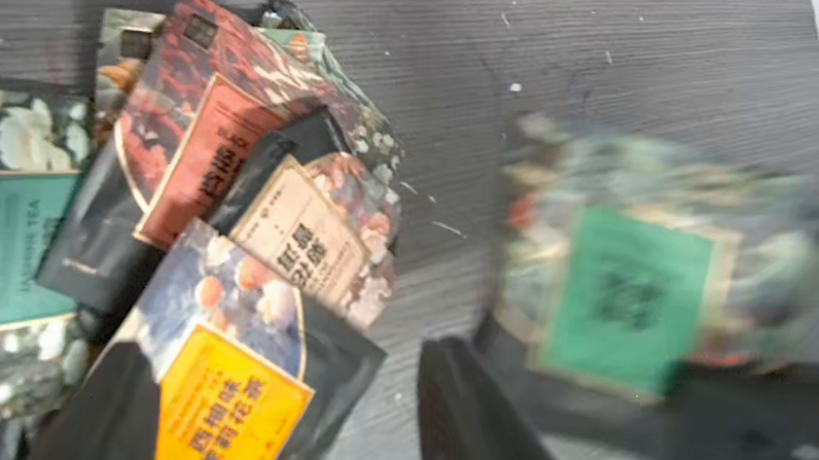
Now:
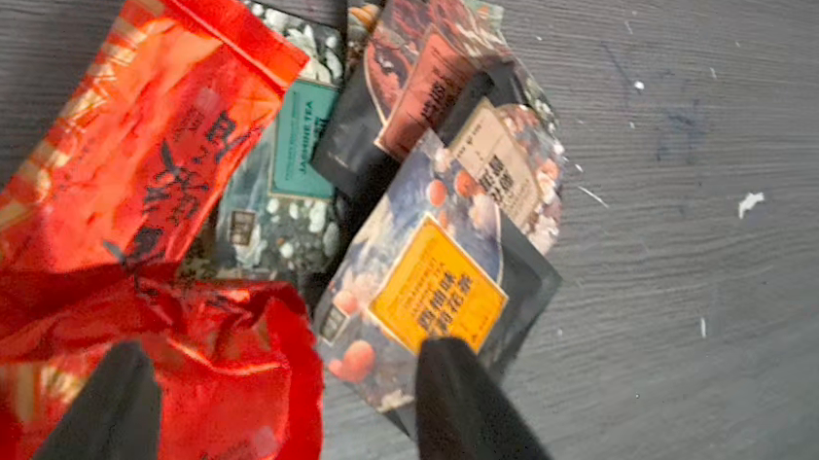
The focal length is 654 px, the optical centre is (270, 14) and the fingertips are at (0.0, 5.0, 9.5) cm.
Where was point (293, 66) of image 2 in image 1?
out of view
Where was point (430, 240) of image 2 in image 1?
[202, 349]
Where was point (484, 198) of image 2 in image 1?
[278, 284]
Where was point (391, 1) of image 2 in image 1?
[158, 52]
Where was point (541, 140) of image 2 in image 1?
[368, 191]
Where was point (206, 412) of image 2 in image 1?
out of view
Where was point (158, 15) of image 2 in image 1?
out of view
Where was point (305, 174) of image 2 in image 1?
[29, 294]
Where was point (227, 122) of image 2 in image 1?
out of view
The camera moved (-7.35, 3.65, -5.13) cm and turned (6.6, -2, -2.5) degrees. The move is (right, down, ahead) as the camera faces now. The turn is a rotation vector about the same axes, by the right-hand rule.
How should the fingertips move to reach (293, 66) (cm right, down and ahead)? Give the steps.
Match in image 1: out of view, so can't triangulate
Depth by eye ≈ 19.6 cm
Right of the camera ≈ 0.7 cm
Down from the camera ≈ 1.4 cm
From the fingertips = (right, down, depth) − fingertips = (0.7, 1.4, 19.6) − (0.0, 5.0, 9.5) = (0.7, -3.6, 10.1) cm
Is that point where the fingertips would close? no
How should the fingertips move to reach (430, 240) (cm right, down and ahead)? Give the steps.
Match in image 1: (202, 349)
Lens distortion: small
With the camera's turn undone = (202, 349) rotated by (-6.6, 2, 2.5) degrees = (204, 446)
Parallax in x = 204 − 430 = -226 px
Pixels from centre = 204 − 270 = -66 px
Depth = (focal length × move right − pixels from centre × move ahead) ÷ parallax = (654 × (-7.35) − (-66) × (-5.13)) ÷ (-226) = (-4806.9 − 338.58) ÷ (-226) = -5145.48 ÷ (-226) = 22.8 cm
Right of the camera ≈ 5.6 cm
Down from the camera ≈ 7.4 cm
From the fingertips = (right, down, depth) − fingertips = (5.6, 7.4, 22.8) − (0.0, 5.0, 9.5) = (5.6, 2.4, 13.3) cm
Is that point where the fingertips would close? no
